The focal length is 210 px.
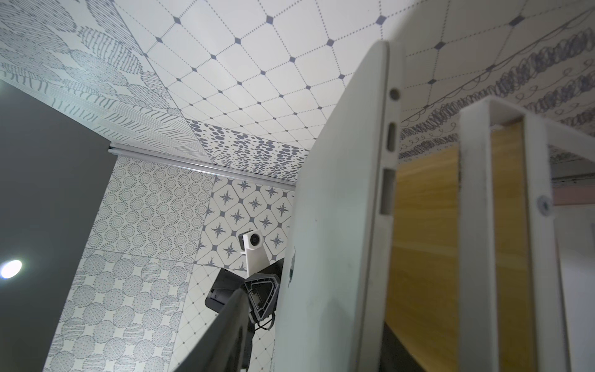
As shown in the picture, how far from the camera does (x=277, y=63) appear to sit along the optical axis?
0.223m

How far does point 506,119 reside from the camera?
0.304ft

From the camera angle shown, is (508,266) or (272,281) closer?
(508,266)

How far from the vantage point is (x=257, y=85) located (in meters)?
0.267

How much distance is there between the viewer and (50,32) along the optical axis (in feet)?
0.782

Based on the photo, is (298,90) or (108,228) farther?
(108,228)

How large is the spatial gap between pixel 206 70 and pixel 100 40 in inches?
4.61

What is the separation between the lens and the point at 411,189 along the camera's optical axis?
0.483 ft

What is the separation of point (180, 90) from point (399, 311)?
365 mm

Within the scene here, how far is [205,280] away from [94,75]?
63.9 centimetres

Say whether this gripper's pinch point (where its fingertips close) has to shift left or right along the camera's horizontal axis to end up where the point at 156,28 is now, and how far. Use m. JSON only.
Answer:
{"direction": "left", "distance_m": 0.137}

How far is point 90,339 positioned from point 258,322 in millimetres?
690

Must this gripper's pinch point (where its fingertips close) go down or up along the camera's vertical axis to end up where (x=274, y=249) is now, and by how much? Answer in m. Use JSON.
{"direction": "down", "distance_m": 0.196}

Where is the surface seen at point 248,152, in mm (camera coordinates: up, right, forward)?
(74, -126, 567)

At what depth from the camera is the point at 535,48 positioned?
6.32 inches

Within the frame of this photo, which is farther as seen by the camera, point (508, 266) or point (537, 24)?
point (537, 24)

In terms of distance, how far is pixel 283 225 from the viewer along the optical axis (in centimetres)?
83.9

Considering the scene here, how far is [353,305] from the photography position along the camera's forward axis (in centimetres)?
6.3

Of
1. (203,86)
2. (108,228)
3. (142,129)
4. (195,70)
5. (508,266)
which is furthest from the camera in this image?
(108,228)

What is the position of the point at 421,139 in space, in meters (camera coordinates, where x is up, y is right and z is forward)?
(0.061, 0.198, 0.325)

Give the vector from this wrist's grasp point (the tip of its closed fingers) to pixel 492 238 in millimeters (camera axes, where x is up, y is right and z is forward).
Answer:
(32, 70, -22)

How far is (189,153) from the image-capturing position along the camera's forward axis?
2.295 feet

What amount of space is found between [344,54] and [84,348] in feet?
3.311

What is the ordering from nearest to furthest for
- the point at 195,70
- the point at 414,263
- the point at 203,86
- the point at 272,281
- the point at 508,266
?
the point at 508,266
the point at 414,263
the point at 195,70
the point at 203,86
the point at 272,281

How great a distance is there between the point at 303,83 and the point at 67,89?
0.448m

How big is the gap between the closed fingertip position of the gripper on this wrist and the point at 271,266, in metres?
0.315

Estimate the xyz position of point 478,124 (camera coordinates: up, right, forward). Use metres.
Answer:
(0.022, 0.075, 0.084)
